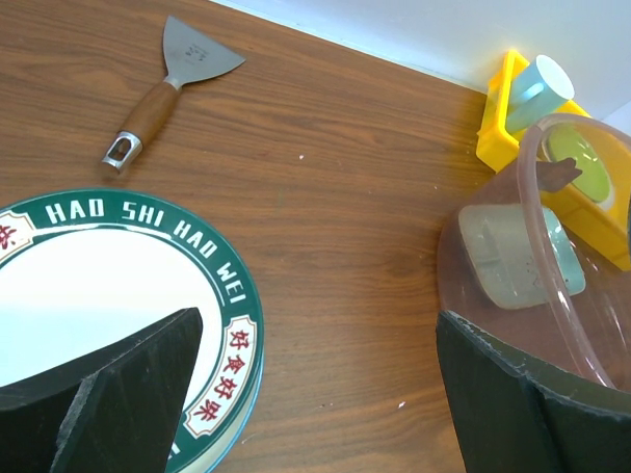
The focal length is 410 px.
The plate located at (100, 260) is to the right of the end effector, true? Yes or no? no
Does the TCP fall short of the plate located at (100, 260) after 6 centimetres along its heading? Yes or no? yes
